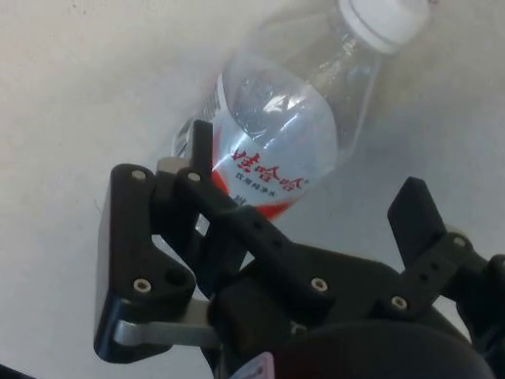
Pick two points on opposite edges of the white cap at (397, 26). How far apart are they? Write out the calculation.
Real size ≈ 2.6 cm
Opposite edges: (351, 26), (423, 26)
Size in the image = 423 - 351 = 72 px
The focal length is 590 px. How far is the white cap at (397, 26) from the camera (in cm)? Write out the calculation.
Distance from the camera = focal length * real size / size in the image = 590 * 2.6 / 72 = 21.3 cm
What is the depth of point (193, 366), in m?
0.58
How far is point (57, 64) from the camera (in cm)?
29.8
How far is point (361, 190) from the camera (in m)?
0.35
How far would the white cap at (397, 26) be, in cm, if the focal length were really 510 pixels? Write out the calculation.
Distance from the camera = focal length * real size / size in the image = 510 * 2.6 / 72 = 18.4 cm
